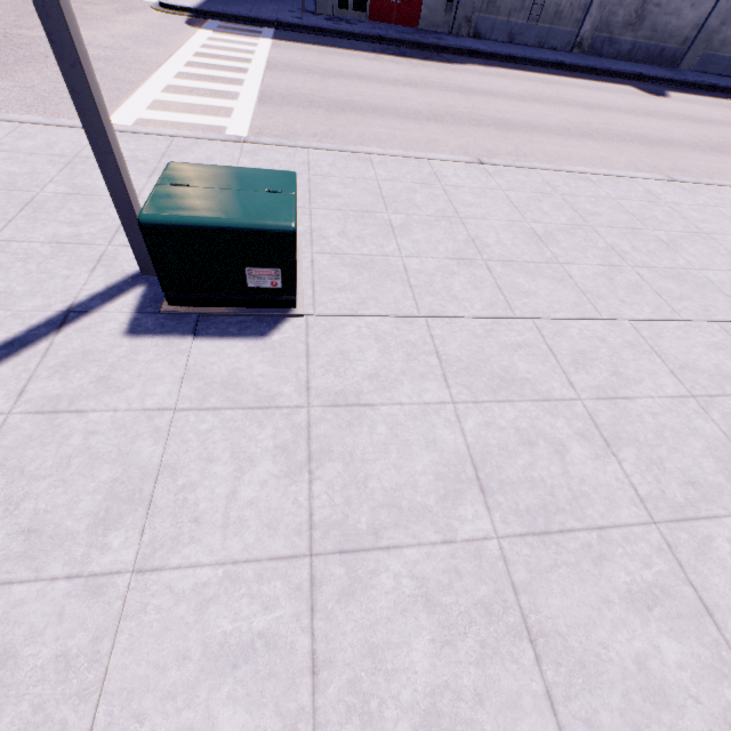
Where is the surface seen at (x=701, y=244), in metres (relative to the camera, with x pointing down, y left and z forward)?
(-2.20, -6.14, 6.67)

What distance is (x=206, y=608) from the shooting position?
90.1 inches

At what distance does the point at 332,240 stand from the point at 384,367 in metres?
2.41

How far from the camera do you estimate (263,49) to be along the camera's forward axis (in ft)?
45.9

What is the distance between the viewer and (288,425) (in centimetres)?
321

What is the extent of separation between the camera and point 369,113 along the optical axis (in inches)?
406

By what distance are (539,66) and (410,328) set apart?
23374 mm

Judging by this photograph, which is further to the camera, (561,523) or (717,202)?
(717,202)

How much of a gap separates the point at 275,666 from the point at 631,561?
105 inches

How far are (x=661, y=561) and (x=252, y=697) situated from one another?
3.05m

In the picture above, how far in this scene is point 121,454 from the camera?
112 inches

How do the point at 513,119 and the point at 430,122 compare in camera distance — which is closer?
the point at 430,122

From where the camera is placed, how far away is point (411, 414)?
3.45 meters

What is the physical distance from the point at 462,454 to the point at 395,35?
23309 millimetres

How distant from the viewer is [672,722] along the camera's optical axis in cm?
221

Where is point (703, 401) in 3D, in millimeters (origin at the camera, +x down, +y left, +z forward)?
(398, -3730, 4039)

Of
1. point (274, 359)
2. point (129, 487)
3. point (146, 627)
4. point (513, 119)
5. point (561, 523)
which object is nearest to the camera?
point (146, 627)

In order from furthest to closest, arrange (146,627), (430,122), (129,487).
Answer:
(430,122) > (129,487) > (146,627)

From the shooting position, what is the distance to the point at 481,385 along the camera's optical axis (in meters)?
3.79

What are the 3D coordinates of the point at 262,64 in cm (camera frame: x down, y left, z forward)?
(-1026, 352, 1246)

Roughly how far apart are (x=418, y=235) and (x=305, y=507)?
14.4ft

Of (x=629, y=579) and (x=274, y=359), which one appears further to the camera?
(x=274, y=359)

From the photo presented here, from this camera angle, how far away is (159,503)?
2.66m
